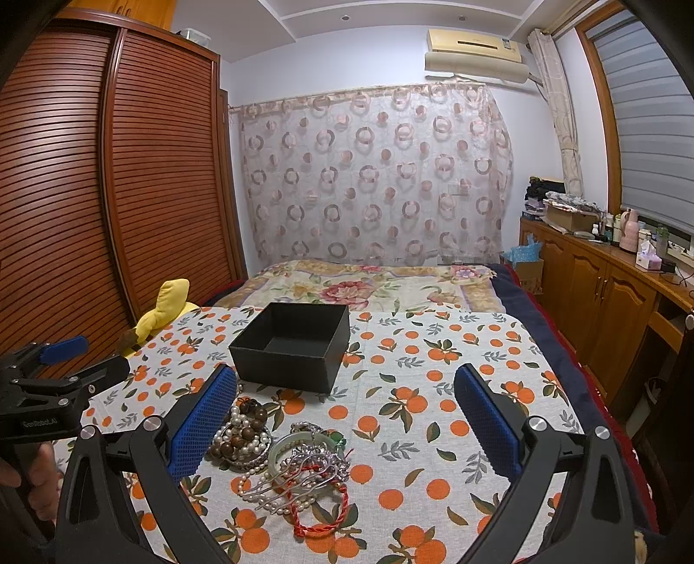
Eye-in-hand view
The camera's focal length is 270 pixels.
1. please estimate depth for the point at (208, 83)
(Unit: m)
I'd say 0.97m.
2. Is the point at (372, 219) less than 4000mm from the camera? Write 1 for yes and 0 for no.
1
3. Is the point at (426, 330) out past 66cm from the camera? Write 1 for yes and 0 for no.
0
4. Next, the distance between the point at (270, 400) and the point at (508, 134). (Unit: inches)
Close to 94in.
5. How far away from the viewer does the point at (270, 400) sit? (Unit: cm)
30cm.
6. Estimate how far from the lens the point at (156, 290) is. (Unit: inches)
I'd say 34in.
